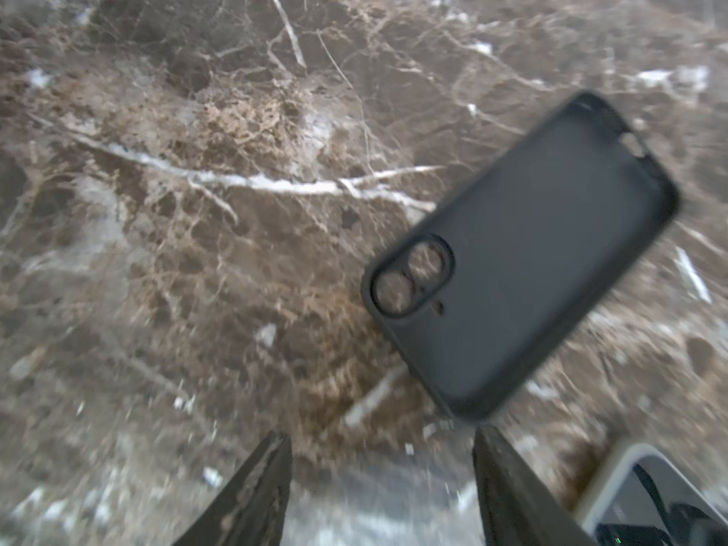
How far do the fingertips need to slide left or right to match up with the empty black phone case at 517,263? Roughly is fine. 0.06 m to the right
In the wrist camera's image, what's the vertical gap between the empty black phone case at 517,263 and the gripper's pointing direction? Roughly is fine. 0.03 m up
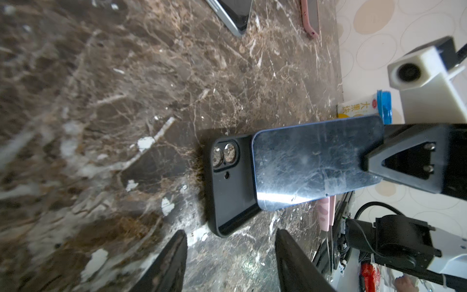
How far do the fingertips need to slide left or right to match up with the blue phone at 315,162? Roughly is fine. 0.08 m to the right
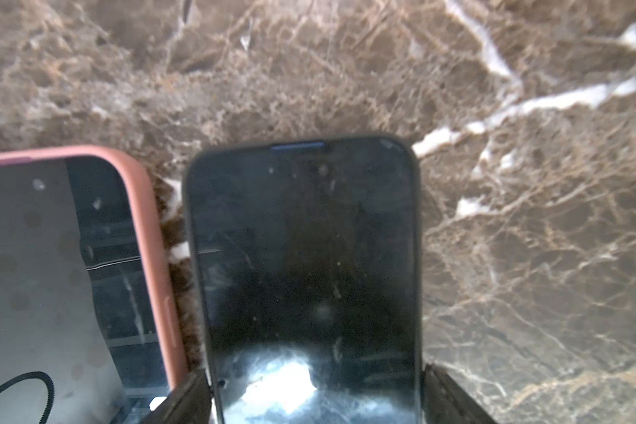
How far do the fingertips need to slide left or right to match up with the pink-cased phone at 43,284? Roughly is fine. 0.09 m to the left
